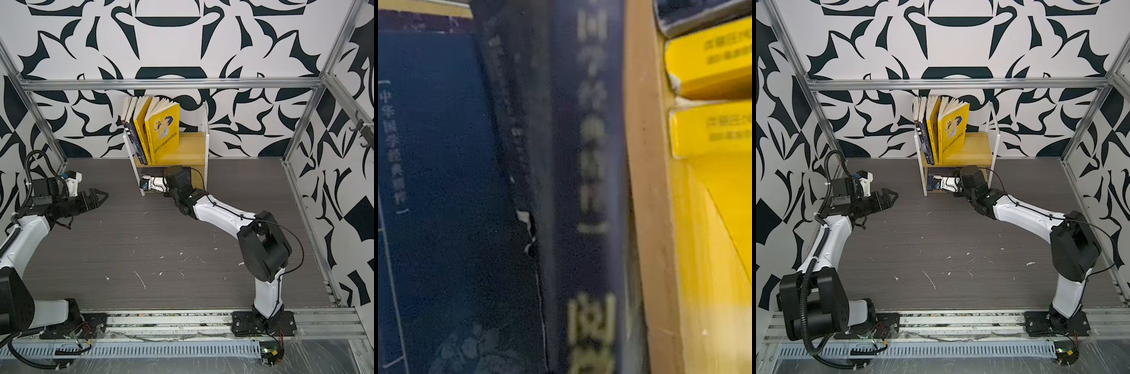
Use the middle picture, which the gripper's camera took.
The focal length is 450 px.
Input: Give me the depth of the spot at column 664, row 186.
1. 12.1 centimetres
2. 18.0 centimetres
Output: 1
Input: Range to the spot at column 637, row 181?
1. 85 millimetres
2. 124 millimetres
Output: 2
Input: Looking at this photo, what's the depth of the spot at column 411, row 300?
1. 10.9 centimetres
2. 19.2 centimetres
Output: 2
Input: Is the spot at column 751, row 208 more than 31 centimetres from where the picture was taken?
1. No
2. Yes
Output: 1
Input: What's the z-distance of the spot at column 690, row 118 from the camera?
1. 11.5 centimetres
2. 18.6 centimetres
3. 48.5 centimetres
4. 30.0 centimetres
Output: 1
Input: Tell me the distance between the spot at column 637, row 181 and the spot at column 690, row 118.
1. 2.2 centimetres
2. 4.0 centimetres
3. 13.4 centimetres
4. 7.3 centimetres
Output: 1
